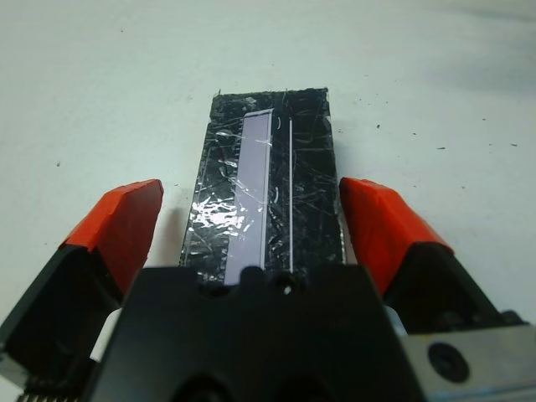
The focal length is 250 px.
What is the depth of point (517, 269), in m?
0.117
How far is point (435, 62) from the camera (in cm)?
17.8
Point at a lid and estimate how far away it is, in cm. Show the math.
Position in the image: (264, 193)
Endpoints: (195, 191), (337, 182)
Span in the image = sqrt((337 - 195)^2 + (191 - 182)^2) = 142 px
Physical span ≈ 6.3 cm
Depth = focal length * physical span / span in the image = 250 * 6.3 / 142 = 11.1 cm
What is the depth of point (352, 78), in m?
0.178
